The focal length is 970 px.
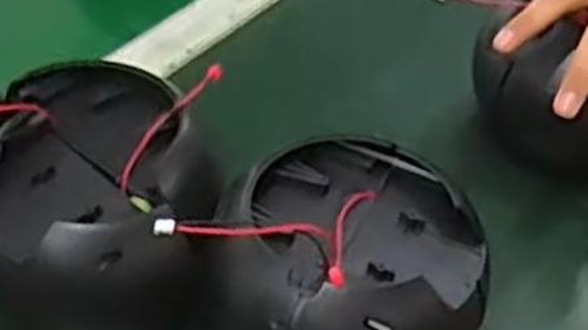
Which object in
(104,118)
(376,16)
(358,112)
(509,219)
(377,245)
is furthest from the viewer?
(376,16)

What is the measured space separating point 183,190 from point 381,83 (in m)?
0.236

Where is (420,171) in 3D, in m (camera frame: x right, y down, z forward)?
(0.061, 0.003, 0.464)

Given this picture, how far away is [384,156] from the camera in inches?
18.61

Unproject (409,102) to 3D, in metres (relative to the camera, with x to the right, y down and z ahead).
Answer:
(0.077, -0.042, 0.648)

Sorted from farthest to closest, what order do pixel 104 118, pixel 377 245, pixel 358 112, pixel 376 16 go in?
pixel 376 16 > pixel 358 112 > pixel 104 118 > pixel 377 245

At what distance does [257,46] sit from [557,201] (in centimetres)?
23.4

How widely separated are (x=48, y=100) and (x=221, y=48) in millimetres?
180

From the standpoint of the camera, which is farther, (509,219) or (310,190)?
(509,219)

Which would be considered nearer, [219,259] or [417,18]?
[219,259]

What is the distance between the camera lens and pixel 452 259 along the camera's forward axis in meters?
0.440

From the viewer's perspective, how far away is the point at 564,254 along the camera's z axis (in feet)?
1.776

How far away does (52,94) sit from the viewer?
509 millimetres

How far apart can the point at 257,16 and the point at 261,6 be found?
0.041ft

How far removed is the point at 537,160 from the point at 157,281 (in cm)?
23.8

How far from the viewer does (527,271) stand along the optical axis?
1.730 feet

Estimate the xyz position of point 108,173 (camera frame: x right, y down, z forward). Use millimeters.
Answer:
(-90, 4, 482)

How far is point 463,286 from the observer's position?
42.6 cm

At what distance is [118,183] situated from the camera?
477 millimetres

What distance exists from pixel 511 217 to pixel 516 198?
0.012 m

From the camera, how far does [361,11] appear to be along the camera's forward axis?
0.714 m

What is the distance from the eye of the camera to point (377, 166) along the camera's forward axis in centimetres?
47.5
